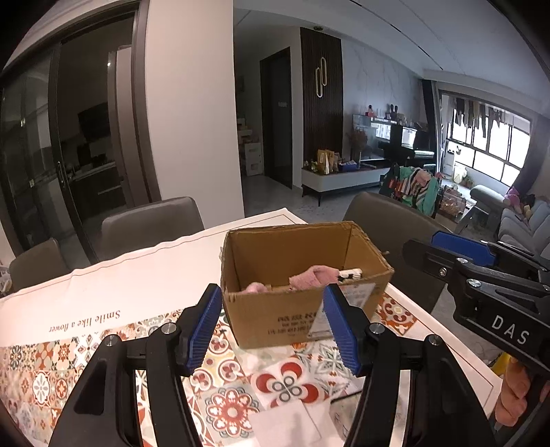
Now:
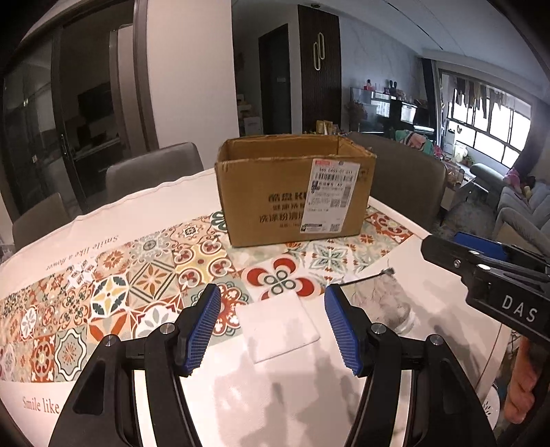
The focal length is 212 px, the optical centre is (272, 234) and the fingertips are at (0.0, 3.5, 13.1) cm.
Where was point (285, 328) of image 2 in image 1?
[292, 431]
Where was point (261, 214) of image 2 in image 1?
[270, 329]
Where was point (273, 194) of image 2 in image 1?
[283, 317]
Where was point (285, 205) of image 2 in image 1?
[294, 323]
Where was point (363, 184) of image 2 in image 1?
[375, 296]
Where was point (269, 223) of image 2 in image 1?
[277, 334]
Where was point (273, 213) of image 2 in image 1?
[282, 328]
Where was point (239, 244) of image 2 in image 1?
[246, 345]
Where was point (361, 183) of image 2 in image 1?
[373, 296]
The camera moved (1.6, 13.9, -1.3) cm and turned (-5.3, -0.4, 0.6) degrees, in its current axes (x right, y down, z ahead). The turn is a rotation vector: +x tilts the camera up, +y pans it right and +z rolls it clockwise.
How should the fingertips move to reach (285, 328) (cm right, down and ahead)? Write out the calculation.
Match in image 1: (292, 431)
Lens distortion: too large to triangulate
Depth by eye ≈ 22.9 cm
Right of the camera ≈ 1.5 cm
Down from the camera ≈ 11.0 cm
From the fingertips = (right, down, depth) - fingertips = (1.5, 11.0, 22.9) - (0.0, 3.5, 13.1) = (1.5, 7.5, 9.8) cm
Between the fingers? no
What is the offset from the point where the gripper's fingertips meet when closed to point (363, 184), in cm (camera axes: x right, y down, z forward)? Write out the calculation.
Match in image 1: (375, 296)
Lens distortion: too large to triangulate
Depth by eye ≈ 29.3 cm
Right of the camera ≈ 13.7 cm
Down from the camera ≈ -7.5 cm
From the fingertips = (right, down, depth) - fingertips = (13.7, -7.5, 29.3) - (0.0, 3.5, 13.1) = (13.7, -11.0, 16.2) cm
Between the fingers? no
